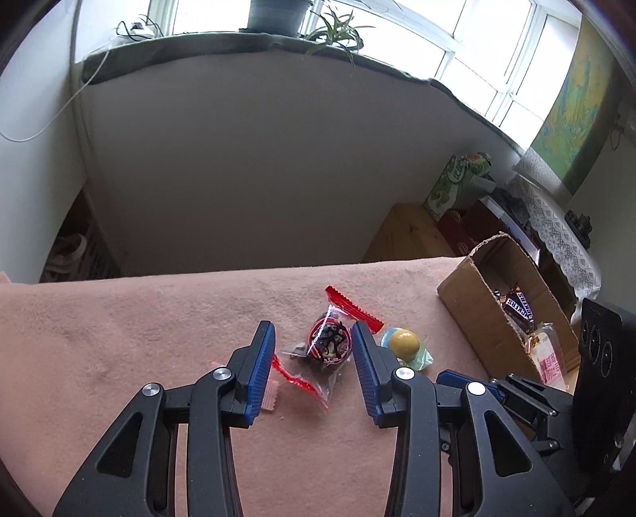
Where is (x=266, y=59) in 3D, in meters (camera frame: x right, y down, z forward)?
(-0.095, -0.414, 0.359)

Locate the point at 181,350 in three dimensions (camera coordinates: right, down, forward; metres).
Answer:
(-0.098, 0.064, 0.154)

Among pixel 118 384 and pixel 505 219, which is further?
pixel 505 219

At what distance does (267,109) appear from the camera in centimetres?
45.4

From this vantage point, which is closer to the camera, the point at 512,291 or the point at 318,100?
the point at 512,291

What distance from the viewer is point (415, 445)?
0.155ft

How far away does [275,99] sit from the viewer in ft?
1.448

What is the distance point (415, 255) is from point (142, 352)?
2.550ft

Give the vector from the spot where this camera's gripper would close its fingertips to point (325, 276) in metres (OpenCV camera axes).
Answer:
(0.012, -0.024, 0.099)

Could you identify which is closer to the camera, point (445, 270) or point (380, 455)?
point (380, 455)

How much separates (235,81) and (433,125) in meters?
0.564

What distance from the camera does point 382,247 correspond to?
3.036 ft

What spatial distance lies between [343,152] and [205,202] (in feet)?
1.301

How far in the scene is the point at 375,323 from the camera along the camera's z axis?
0.618 feet

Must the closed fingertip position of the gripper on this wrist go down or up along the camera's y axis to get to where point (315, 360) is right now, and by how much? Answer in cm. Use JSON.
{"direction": "down", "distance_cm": 2.9}

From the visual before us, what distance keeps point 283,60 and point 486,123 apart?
71.8 centimetres

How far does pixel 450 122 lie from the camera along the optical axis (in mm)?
580

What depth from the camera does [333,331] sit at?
0.166m

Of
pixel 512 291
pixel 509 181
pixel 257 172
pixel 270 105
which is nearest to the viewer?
pixel 512 291

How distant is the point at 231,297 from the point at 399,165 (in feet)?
2.271

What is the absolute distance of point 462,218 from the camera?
716 mm

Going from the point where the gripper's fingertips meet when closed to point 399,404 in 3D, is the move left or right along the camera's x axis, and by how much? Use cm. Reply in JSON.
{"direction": "right", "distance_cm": 2.9}

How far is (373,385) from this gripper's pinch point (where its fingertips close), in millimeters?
60

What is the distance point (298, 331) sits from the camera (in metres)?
0.190

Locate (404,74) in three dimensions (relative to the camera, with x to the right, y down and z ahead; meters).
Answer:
(0.224, -0.468, 0.437)

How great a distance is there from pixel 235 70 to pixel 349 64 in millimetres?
248

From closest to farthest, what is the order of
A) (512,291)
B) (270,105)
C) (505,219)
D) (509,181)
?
(512,291), (270,105), (505,219), (509,181)
